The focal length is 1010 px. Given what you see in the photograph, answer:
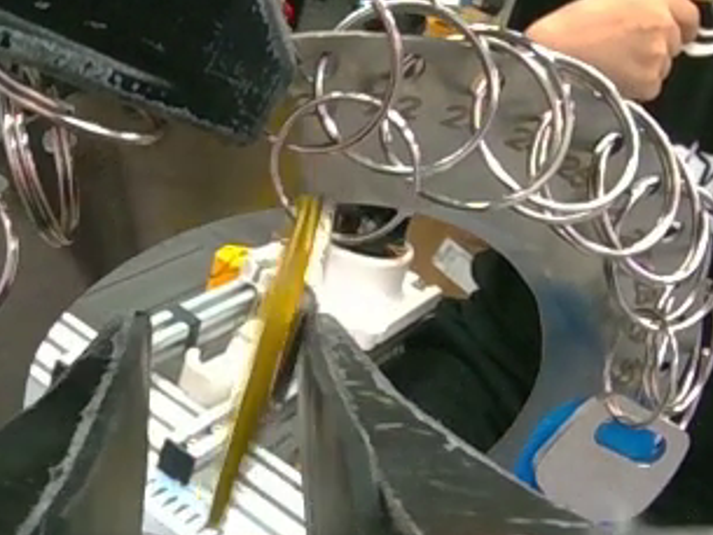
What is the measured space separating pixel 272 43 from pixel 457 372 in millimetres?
925

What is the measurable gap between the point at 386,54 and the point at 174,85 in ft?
0.090

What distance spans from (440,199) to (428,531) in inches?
2.55

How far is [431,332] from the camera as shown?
1.063m

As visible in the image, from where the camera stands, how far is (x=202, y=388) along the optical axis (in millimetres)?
832

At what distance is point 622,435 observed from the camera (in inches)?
6.68

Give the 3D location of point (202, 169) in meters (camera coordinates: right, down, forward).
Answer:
(-0.020, -0.013, 0.128)

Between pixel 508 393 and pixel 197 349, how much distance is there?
0.315m

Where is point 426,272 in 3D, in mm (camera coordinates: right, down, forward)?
(67, 3, 1044)

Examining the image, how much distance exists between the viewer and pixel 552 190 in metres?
0.137

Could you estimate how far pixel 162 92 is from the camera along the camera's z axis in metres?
0.113

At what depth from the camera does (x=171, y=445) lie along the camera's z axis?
724 millimetres

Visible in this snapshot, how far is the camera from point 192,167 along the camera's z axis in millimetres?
128

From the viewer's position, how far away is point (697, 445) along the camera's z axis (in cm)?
97.2

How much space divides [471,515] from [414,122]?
63 mm

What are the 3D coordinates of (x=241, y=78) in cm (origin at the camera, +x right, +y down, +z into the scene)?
(-1.4, -2.2, 11.5)

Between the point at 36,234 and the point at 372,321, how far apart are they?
32.45 inches

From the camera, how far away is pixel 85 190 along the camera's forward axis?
0.128m
